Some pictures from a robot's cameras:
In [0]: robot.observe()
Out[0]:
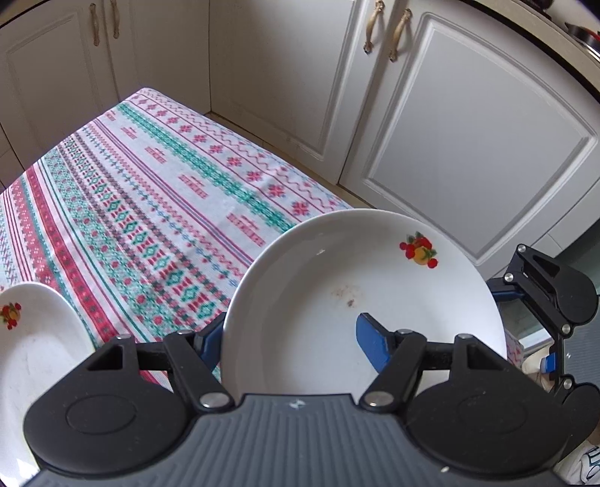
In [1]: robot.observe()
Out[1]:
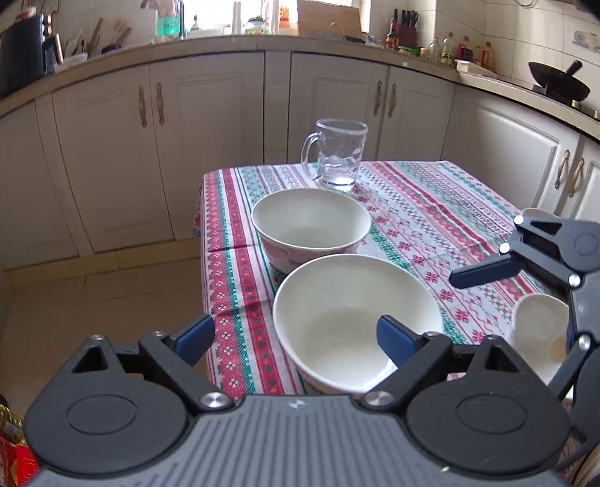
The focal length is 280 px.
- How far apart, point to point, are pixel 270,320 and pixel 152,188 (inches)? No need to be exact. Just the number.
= 34
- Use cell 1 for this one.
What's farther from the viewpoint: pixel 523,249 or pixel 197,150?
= pixel 197,150
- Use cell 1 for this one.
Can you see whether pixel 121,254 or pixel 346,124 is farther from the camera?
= pixel 121,254
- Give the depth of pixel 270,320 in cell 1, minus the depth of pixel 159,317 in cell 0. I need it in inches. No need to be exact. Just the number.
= 2
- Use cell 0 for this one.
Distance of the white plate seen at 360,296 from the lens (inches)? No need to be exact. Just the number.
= 6
